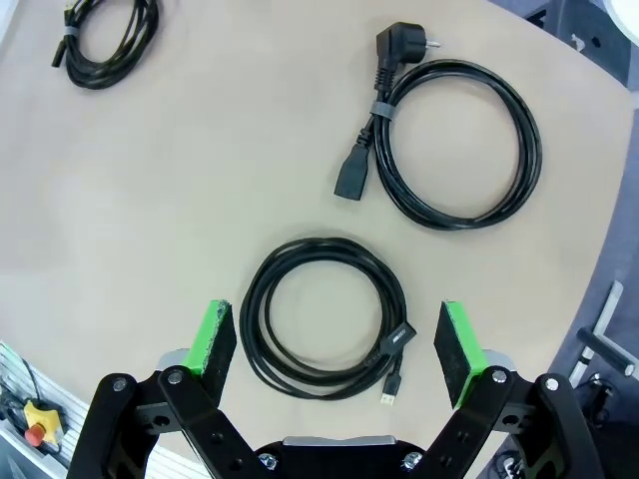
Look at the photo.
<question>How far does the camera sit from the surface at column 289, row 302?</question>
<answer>roughly 33 cm</answer>
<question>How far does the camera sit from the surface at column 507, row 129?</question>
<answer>roughly 29 cm</answer>
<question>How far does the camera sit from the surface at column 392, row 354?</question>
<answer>roughly 30 cm</answer>
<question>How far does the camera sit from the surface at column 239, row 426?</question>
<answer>roughly 36 cm</answer>
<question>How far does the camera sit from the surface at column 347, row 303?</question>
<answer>roughly 33 cm</answer>
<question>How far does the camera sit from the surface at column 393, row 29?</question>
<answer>roughly 26 cm</answer>
